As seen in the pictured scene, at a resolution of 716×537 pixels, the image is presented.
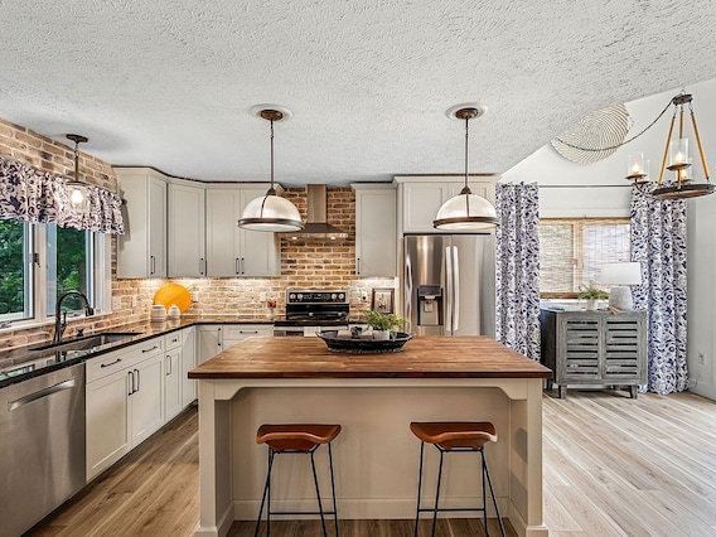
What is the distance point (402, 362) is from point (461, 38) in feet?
5.33

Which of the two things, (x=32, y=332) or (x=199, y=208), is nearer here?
(x=32, y=332)

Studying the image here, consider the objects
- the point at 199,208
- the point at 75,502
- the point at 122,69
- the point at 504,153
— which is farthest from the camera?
the point at 199,208

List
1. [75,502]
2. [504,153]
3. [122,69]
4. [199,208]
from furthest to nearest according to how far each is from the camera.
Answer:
[199,208] > [504,153] > [75,502] > [122,69]

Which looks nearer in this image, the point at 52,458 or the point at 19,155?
the point at 52,458

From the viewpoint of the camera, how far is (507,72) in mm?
2276

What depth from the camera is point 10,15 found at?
1.78m

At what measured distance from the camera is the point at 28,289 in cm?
320

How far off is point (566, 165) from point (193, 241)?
462 cm

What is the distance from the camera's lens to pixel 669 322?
202 inches

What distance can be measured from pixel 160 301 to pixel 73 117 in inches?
99.0

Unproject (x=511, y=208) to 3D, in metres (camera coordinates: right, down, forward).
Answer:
(1.83, -0.72, 5.15)

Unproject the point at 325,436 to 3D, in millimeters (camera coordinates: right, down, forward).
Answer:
(-158, 832, 2130)

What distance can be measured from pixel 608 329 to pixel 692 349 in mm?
1145

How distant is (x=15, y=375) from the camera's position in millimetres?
2184

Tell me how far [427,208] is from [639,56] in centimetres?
265

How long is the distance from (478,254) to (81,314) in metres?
3.78

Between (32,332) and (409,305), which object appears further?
(409,305)

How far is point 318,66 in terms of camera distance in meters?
2.21

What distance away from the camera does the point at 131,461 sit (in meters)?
3.27

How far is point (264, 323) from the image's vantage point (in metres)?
4.69

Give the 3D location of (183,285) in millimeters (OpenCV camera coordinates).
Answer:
(-2111, 205, 5203)

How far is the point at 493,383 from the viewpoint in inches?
87.4
